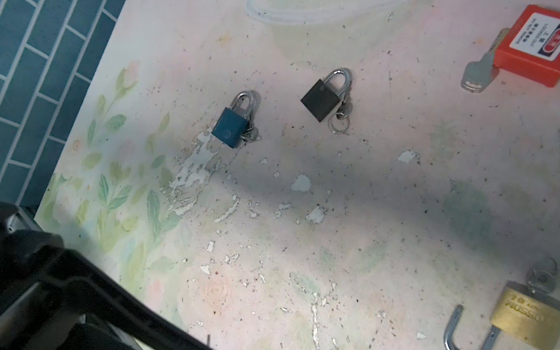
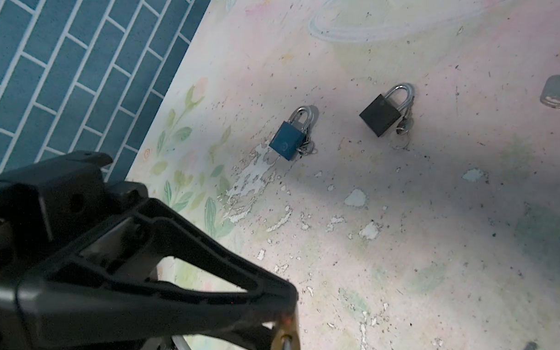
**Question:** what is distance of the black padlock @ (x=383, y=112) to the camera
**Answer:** 31.1 cm

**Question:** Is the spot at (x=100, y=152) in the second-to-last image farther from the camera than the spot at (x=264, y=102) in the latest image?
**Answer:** yes

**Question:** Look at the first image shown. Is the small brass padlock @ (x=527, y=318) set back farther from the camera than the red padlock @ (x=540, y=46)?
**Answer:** no

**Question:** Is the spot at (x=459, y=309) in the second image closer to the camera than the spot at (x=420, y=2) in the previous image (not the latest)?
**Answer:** yes

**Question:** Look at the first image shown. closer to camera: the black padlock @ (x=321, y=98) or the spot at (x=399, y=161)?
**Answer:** the spot at (x=399, y=161)

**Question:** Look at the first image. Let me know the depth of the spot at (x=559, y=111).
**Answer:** 22.9 cm

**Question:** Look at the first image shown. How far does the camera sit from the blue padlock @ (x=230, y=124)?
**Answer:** 36.6 cm

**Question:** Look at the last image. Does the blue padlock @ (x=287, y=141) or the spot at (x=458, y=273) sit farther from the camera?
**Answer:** the blue padlock @ (x=287, y=141)

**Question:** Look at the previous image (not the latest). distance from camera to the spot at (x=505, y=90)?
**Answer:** 25.0 cm

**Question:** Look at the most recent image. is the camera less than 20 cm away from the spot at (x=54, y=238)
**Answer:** yes

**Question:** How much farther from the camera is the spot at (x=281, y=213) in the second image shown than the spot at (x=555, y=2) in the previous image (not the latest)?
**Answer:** 10.6 cm

